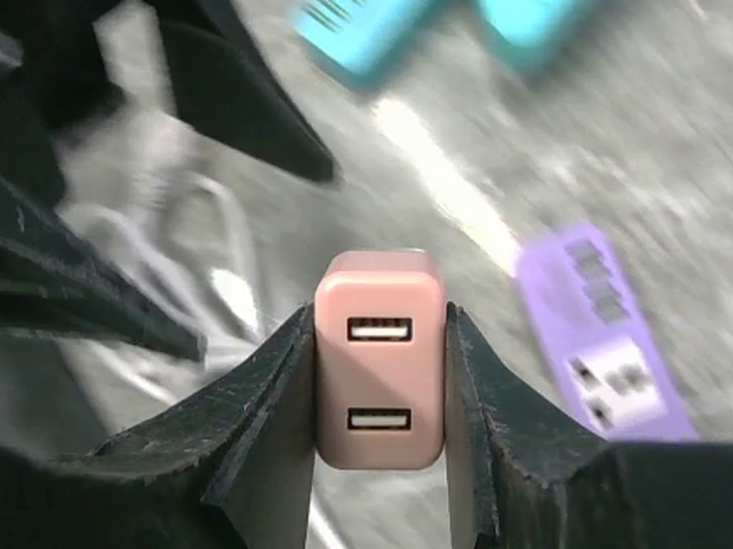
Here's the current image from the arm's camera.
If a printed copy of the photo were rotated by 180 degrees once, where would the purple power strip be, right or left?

left

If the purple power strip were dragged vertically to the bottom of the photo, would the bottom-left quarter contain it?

no

